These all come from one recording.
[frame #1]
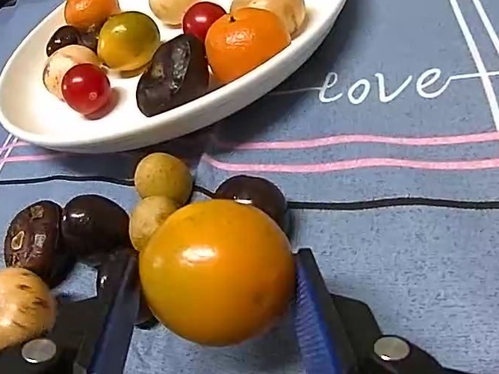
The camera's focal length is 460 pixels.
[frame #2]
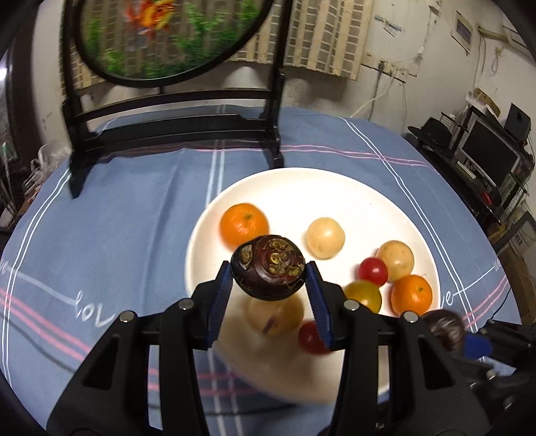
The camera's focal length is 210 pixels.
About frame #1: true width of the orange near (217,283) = 3.7 centimeters
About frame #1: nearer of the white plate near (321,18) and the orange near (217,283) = The orange
